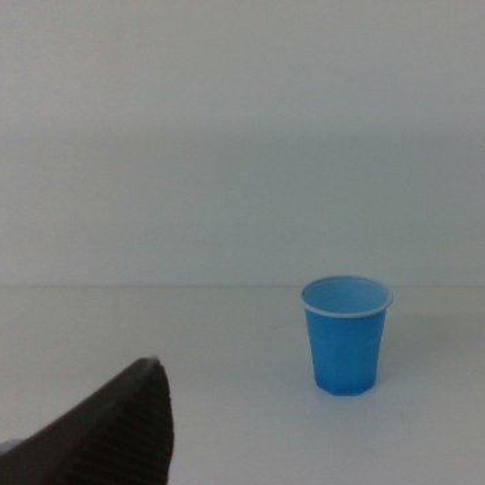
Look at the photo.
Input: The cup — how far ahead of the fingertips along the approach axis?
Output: The cup is 298mm ahead.
